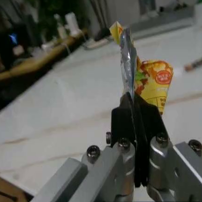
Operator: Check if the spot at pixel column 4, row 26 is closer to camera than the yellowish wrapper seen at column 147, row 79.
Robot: no
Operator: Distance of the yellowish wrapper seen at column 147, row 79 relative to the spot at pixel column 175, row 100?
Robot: 13.1 centimetres
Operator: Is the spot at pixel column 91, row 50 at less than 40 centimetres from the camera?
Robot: no
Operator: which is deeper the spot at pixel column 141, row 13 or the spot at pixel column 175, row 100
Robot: the spot at pixel column 141, row 13
